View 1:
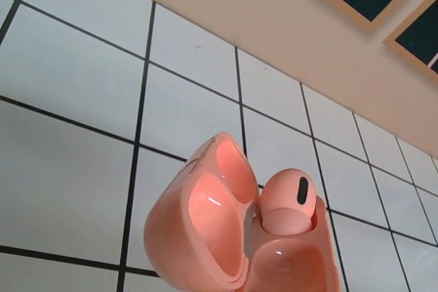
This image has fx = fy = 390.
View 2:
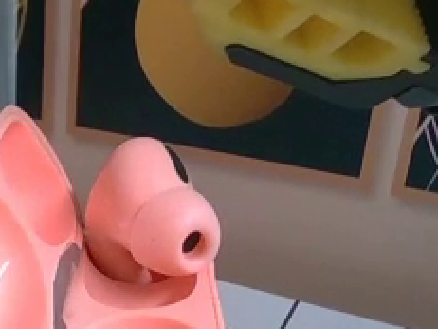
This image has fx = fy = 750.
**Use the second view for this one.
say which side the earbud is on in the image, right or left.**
left

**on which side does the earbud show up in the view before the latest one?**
right

